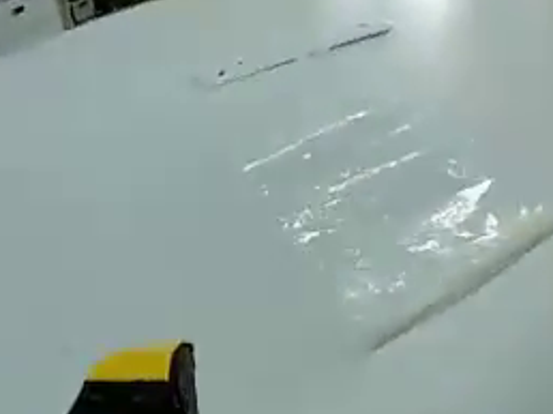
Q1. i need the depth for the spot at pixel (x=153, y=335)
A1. 28.8 cm

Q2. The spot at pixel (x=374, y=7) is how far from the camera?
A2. 73.8 cm

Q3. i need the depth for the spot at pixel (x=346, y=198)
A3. 35.6 cm

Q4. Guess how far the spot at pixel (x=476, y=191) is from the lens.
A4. 33.0 cm

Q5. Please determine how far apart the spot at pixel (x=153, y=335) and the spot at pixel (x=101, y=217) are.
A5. 14.7 cm

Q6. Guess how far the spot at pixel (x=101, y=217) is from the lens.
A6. 39.4 cm

